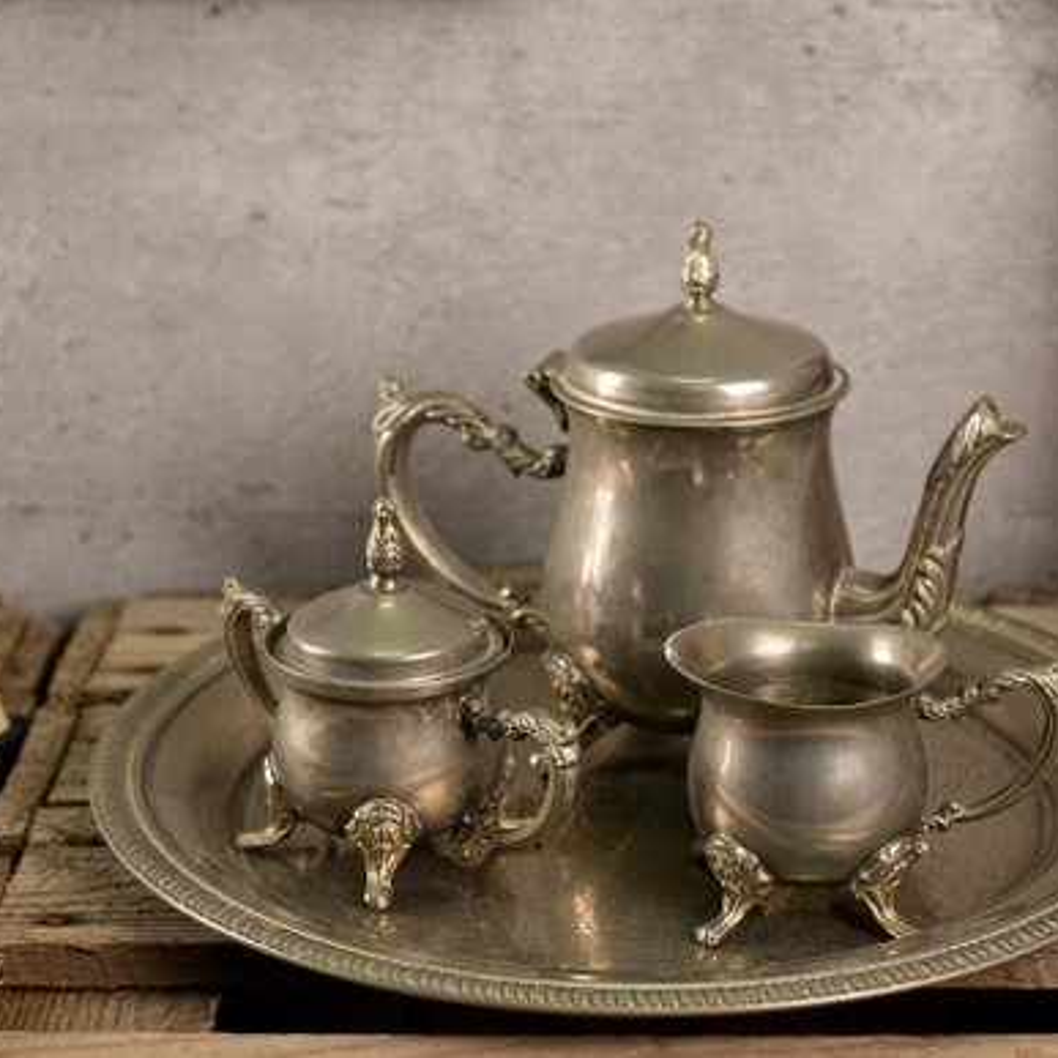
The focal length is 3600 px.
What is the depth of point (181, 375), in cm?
139.9
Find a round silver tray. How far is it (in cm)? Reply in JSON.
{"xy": [649, 862], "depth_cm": 117.1}
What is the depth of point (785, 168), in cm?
138.1
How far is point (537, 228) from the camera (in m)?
1.386
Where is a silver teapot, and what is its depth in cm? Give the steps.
Pixel: (687, 496)
Edges: (386, 496), (971, 490)
Span in pixels = sqrt((971 - 386)^2 + (496 - 490)^2) = 585 px
True span: about 19.4 cm
Depth = focal length * true span / span in pixels = 3600 * 19.4 / 585 = 119.4 cm
